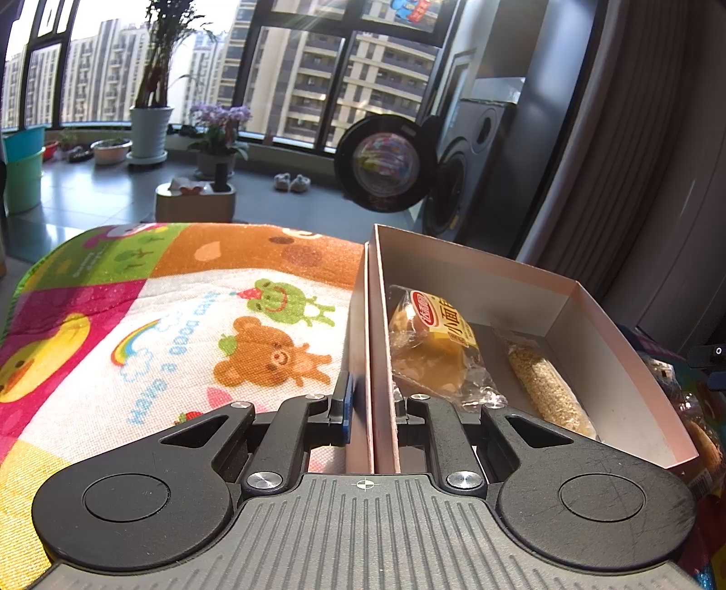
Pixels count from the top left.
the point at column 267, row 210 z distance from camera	67.7 inches
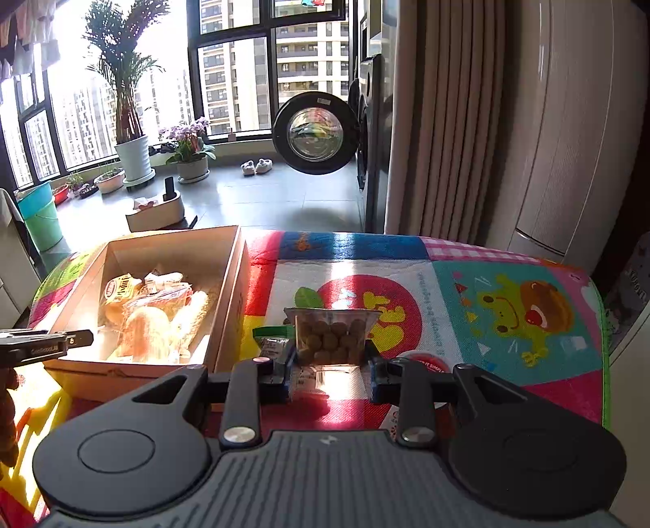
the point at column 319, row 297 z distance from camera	13.3 inches
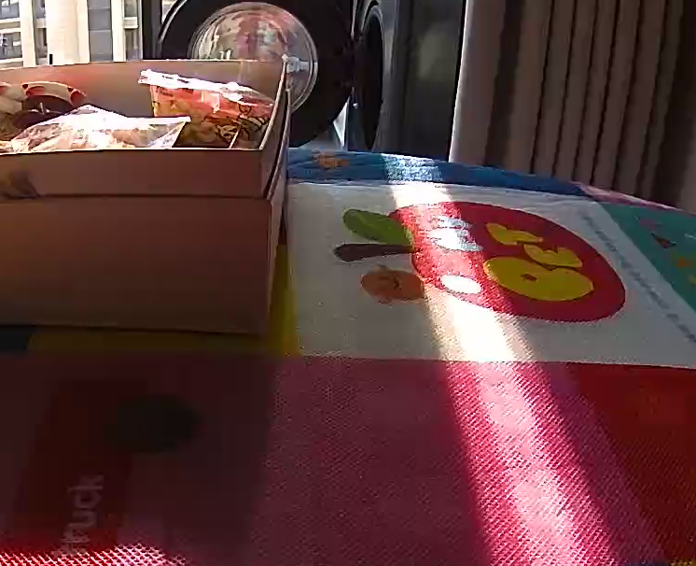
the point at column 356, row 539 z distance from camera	6.6 inches
